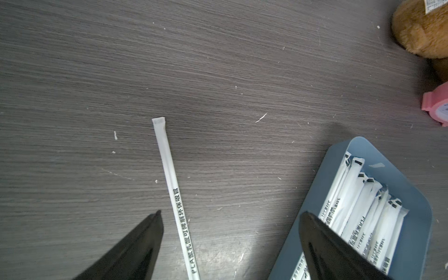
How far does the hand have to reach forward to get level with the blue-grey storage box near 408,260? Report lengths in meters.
0.064 m
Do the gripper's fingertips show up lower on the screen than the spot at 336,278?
no
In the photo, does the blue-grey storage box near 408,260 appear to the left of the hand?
no
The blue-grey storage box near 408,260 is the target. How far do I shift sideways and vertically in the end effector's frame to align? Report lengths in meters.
right: 0.267 m, then down: 0.170 m
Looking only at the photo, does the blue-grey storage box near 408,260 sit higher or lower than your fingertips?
lower
